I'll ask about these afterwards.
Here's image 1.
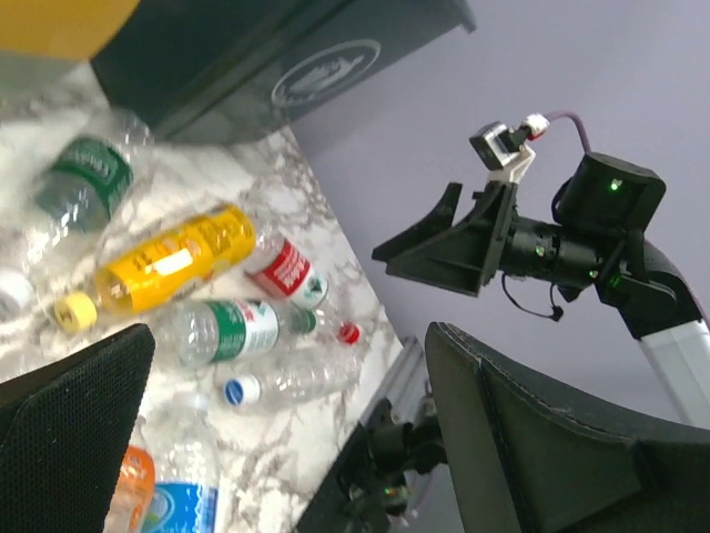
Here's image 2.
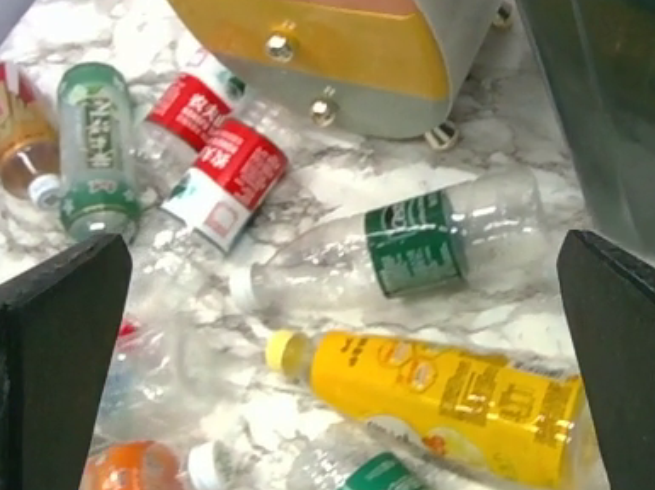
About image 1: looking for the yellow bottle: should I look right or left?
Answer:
left
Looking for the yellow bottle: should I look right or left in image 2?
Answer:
right
